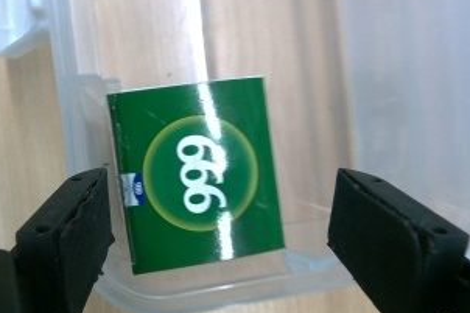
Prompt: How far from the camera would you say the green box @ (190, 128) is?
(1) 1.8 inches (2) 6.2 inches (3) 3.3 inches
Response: 2

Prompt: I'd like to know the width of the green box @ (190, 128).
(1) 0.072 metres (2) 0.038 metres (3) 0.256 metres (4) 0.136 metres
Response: 1

